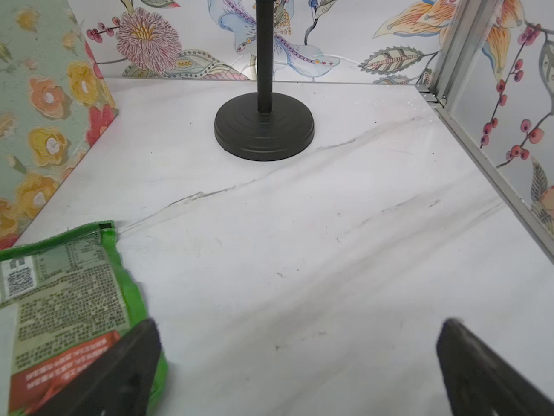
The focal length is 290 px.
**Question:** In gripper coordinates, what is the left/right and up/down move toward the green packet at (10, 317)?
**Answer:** left by 154 millimetres; down by 49 millimetres

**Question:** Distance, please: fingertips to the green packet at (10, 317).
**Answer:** 167 millimetres

